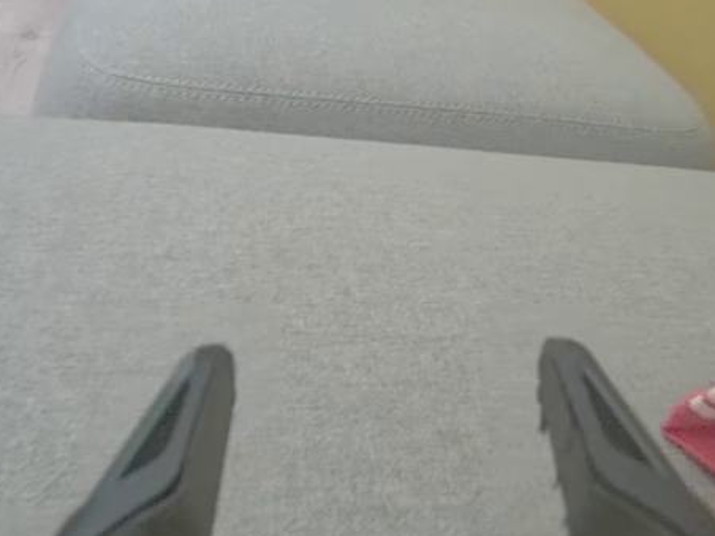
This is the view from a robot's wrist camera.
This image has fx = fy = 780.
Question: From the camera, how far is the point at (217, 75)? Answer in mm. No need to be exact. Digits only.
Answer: 552

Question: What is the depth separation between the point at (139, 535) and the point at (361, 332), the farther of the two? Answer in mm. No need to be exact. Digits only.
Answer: 188

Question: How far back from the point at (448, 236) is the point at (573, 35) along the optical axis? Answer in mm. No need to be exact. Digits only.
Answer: 375

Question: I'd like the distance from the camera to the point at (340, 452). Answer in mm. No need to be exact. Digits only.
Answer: 219

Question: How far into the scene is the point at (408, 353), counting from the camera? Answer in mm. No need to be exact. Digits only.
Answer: 258

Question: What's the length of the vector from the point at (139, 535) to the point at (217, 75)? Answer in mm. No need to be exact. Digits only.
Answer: 508

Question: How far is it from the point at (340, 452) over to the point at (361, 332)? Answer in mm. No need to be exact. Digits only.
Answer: 55

